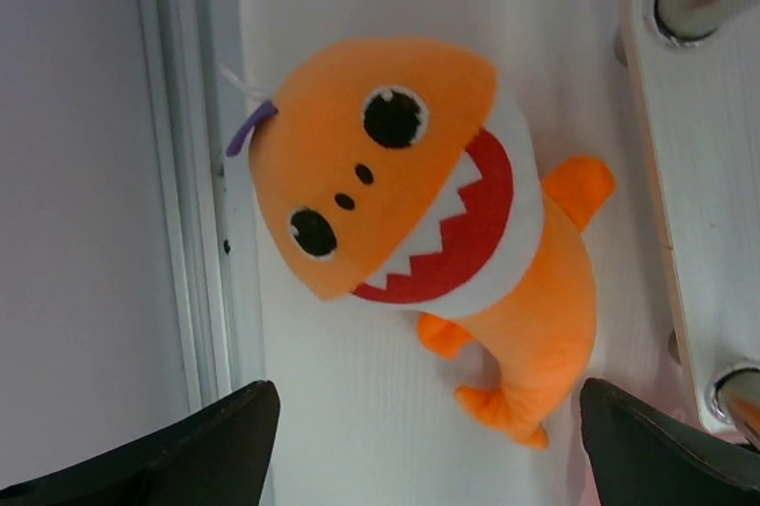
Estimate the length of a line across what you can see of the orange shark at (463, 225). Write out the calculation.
Real span ≈ 17.0 cm
Edge pixels: (283, 85), (595, 328)
Span in pixels = √((595 − 283)² + (328 − 85)²) = 395 px
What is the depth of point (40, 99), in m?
0.246
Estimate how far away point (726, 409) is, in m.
0.226
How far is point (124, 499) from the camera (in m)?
0.077
